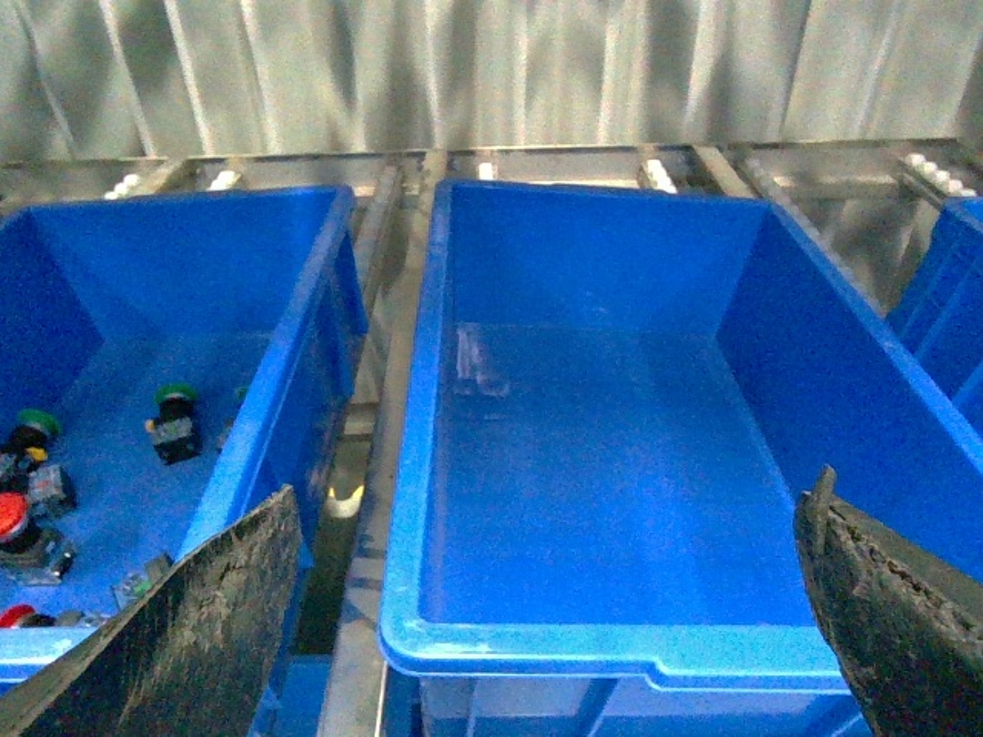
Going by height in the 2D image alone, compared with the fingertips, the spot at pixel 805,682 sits lower.
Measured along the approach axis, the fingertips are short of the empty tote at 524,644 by 83 mm.
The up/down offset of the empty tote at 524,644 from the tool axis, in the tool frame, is 147 mm down.
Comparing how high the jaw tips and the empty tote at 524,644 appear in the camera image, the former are higher.
